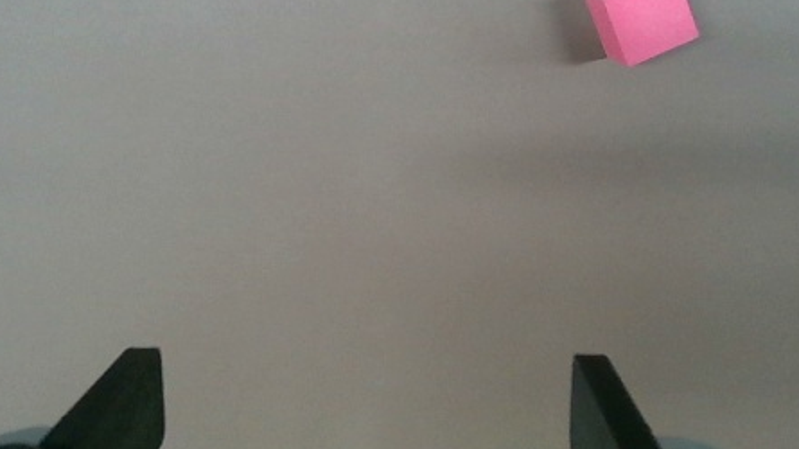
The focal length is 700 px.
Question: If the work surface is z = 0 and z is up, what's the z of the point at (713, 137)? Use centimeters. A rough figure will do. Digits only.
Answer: 0

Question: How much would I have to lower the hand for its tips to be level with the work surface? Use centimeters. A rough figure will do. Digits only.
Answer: 46

